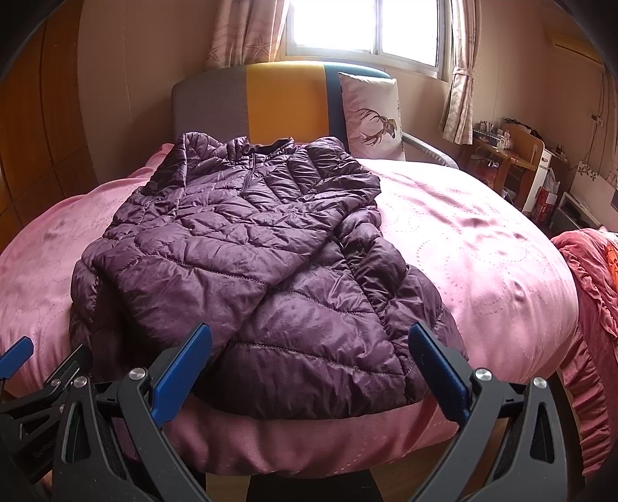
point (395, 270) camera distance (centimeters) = 23.2
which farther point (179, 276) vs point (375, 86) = point (375, 86)
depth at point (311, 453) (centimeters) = 14.9
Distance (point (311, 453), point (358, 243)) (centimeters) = 23.0
